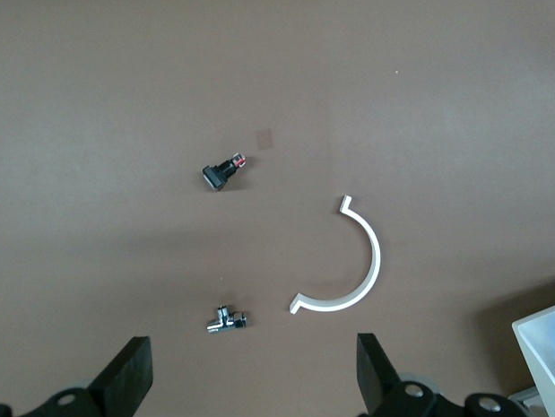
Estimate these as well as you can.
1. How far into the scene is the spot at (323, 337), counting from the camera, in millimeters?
~542 mm
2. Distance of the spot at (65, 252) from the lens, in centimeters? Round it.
~55 cm
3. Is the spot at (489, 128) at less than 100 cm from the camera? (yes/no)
yes
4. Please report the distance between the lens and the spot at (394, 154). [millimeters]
~517 mm
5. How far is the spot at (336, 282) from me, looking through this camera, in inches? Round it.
~21 in
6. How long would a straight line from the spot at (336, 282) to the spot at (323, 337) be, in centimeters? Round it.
~9 cm
